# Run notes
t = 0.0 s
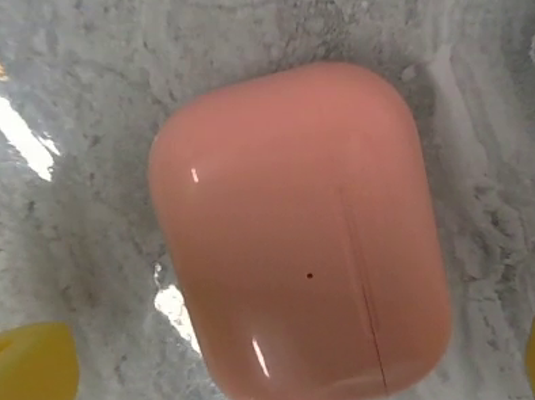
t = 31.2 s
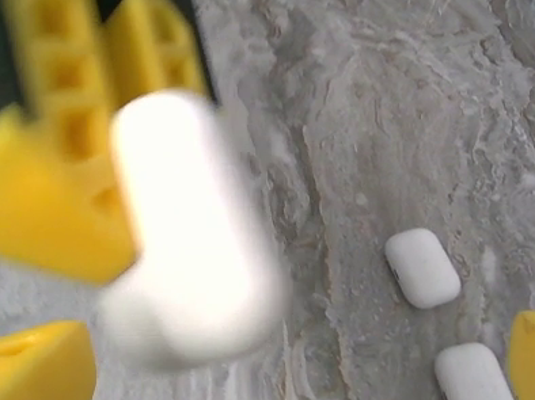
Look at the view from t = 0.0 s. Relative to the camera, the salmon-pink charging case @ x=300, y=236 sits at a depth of 8.1 centimeters.
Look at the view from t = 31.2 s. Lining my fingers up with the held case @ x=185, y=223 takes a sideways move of 2.2 centimeters to the left.
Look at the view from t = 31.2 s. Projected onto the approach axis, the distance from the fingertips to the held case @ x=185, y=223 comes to 1.8 centimeters.
